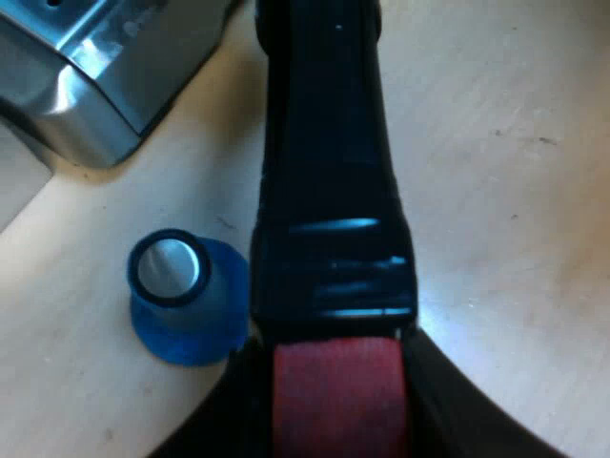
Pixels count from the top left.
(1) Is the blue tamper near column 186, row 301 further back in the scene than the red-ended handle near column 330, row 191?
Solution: Yes.
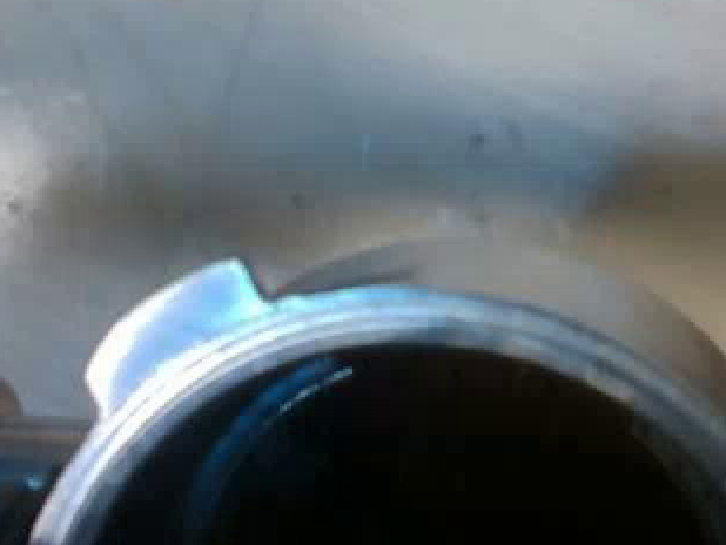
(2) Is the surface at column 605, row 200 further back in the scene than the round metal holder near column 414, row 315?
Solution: Yes.
